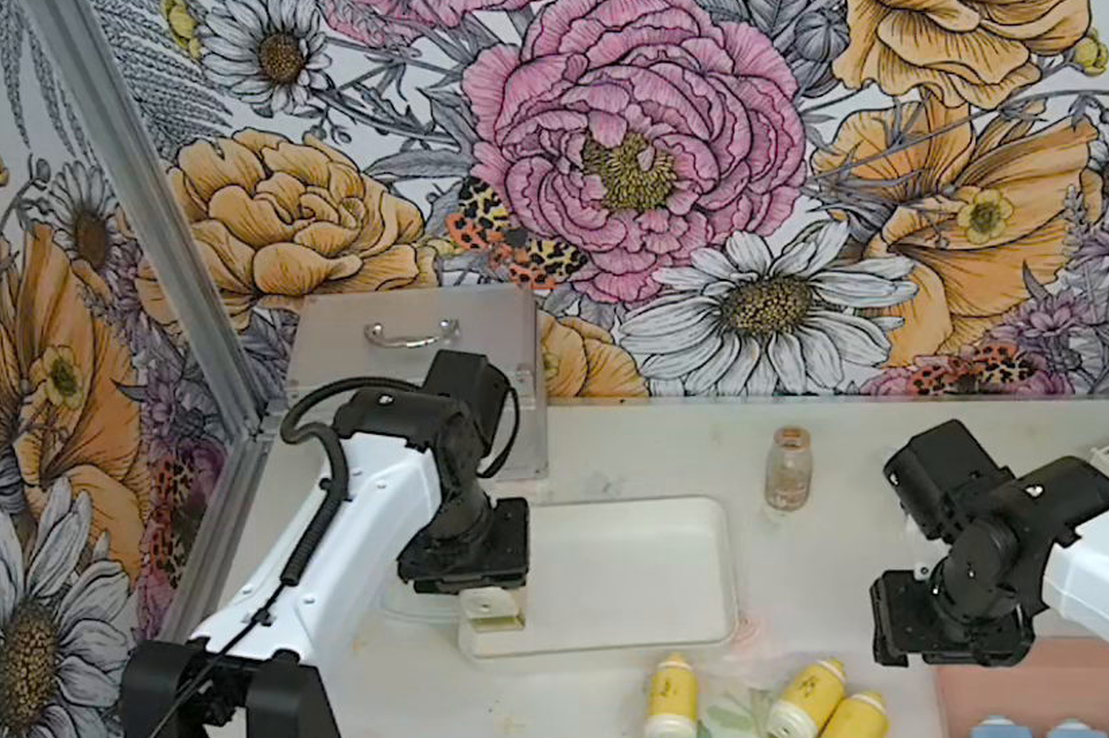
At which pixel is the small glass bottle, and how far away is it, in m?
(788, 476), 1.127 m
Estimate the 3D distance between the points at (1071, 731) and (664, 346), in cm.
62.2
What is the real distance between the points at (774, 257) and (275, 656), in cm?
76.7
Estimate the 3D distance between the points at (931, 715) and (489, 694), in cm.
42.7
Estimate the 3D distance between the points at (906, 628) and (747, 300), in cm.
53.1
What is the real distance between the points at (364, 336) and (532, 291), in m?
0.192
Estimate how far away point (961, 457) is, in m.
0.686
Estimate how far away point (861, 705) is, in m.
0.893
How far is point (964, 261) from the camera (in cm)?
111.4
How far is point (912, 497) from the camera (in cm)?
70.6
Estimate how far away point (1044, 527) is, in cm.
58.5
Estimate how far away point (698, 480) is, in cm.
115.1
